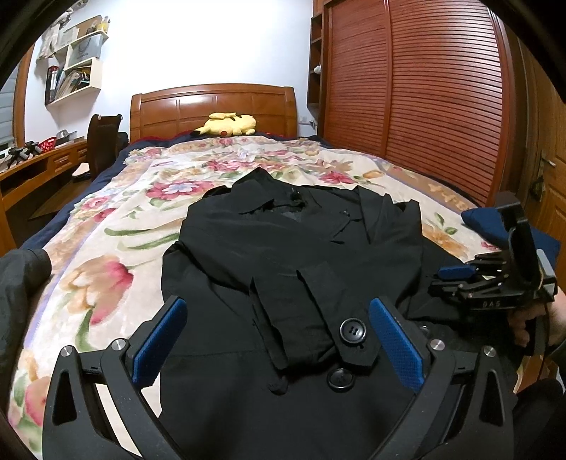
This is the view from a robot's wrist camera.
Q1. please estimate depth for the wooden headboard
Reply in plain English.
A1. Estimated at 1.227 meters.

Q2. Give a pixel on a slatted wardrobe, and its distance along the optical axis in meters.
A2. (425, 88), 0.581 meters

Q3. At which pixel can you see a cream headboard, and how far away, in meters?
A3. This image doesn't seem to have a cream headboard in it.

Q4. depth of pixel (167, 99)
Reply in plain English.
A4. Its depth is about 1.119 meters.

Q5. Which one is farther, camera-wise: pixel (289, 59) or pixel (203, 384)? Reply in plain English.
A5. Pixel (289, 59) is more distant.

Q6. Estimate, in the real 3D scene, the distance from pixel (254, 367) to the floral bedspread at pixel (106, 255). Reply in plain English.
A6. I'd say 0.266 meters.

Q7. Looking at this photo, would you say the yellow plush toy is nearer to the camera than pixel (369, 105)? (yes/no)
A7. no

